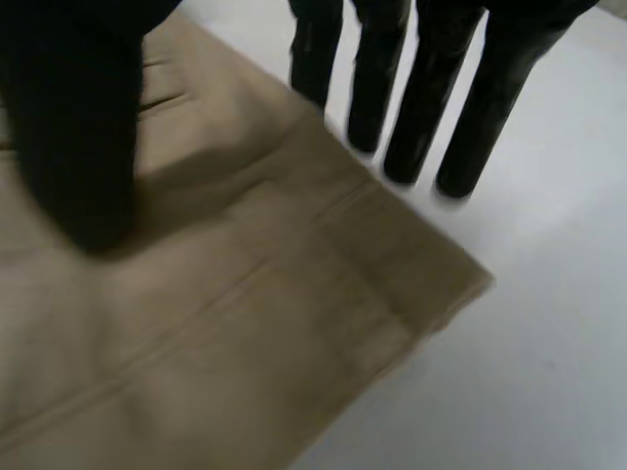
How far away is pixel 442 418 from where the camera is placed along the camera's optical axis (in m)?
0.142

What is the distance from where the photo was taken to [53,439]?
0.374 ft

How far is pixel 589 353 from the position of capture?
170mm

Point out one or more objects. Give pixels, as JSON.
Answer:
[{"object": "stitched waistband", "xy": [327, 283]}]

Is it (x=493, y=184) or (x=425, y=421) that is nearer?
(x=425, y=421)

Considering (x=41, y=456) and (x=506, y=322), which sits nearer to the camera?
(x=41, y=456)

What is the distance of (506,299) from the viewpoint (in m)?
0.181

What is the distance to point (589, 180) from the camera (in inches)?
9.89

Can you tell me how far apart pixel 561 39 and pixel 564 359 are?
1.269 feet

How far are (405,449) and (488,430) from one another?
3.2cm

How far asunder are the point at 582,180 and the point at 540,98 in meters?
0.097

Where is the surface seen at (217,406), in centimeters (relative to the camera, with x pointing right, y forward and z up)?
(-2.8, 11.9, -5.1)

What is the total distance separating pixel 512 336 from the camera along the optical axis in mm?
169

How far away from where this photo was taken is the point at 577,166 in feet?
0.850

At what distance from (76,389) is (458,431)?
0.407 ft

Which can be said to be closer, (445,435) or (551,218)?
(445,435)

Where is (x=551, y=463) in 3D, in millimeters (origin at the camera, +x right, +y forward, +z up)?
(83, 141, -80)

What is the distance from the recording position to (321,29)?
0.133m
